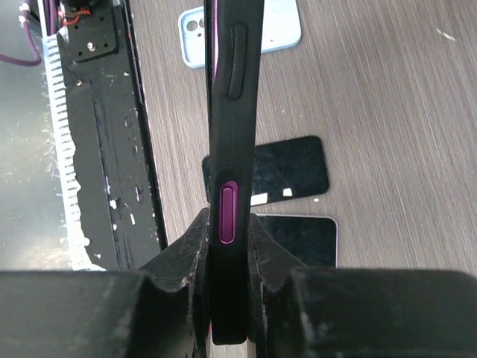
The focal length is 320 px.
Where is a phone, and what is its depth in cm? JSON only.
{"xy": [291, 174], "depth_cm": 38.2}
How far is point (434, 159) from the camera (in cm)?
35.9
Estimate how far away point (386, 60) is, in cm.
37.8
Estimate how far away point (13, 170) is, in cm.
45.6
